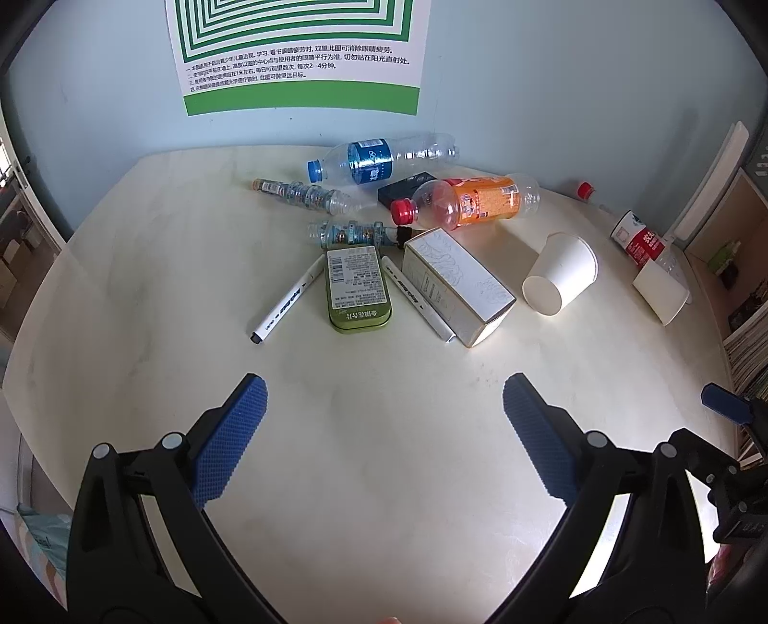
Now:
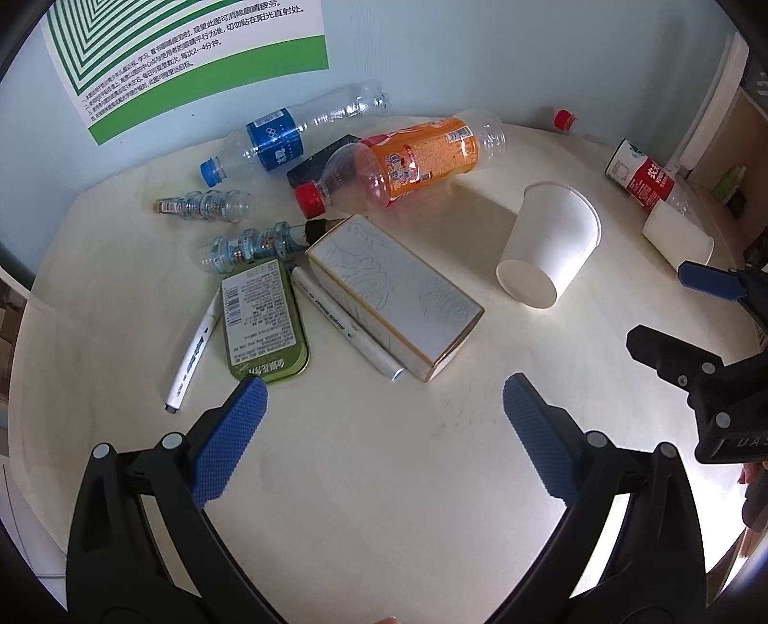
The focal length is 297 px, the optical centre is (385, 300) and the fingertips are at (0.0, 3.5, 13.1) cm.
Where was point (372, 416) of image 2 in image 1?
[430, 365]
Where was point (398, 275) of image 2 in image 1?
[466, 269]
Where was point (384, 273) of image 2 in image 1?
[457, 265]
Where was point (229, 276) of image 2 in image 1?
[332, 249]
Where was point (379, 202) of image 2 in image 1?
[448, 226]
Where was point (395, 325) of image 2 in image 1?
[463, 296]
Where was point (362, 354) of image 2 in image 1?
[427, 322]
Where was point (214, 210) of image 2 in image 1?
[317, 201]
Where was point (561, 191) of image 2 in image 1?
[573, 238]
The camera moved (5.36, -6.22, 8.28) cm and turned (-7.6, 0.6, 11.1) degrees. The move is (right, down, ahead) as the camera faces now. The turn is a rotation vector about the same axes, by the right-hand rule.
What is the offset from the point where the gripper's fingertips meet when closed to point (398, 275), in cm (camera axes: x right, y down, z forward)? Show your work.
Match in image 1: (466, 269)
Lens distortion: small
Without the rotation = (466, 269) rotated by (7.6, -0.6, -11.1) degrees = (453, 213)
Parallax in y = 213 − 275 = -62 px
Pixels from centre = 213 − 300 = -87 px
Depth = (focal length × move down − pixels from centre × move ahead) / parallax = (297 × (-6.22) − (-87) × 8.28) / (-62) = (-1847.34 − (-720.36)) / (-62) = -1126.98 / (-62) = 18.2 cm
Right of the camera = (x − centre x) × depth / focal length = (398 − 385) × 18.2 / 297 = 0.8 cm
Down from the camera = (y − centre y) × depth / focal length = (275 − 300) × 18.2 / 297 = -1.5 cm
From the fingertips = (right, down, depth) − fingertips = (0.8, -1.5, 18.2) − (0.0, 3.5, 13.1) = (0.8, -5.0, 5.1) cm
Between the fingers? no
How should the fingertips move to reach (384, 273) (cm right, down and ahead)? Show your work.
Match in image 1: (457, 265)
Lens distortion: small
Without the rotation = (457, 265) rotated by (7.6, -0.6, -11.1) degrees = (444, 211)
Parallax in y = 211 − 273 = -62 px
Pixels from centre = 211 − 300 = -89 px
Depth = (focal length × move down − pixels from centre × move ahead) / parallax = (297 × (-6.22) − (-89) × 8.28) / (-62) = (-1847.34 − (-736.92)) / (-62) = -1110.42 / (-62) = 17.9 cm
Right of the camera = (x − centre x) × depth / focal length = (384 − 385) × 17.9 / 297 = -0.1 cm
Down from the camera = (y − centre y) × depth / focal length = (273 − 300) × 17.9 / 297 = -1.6 cm
From the fingertips = (right, down, depth) − fingertips = (-0.1, -1.6, 17.9) − (0.0, 3.5, 13.1) = (-0.1, -5.1, 4.8) cm
Between the fingers? no
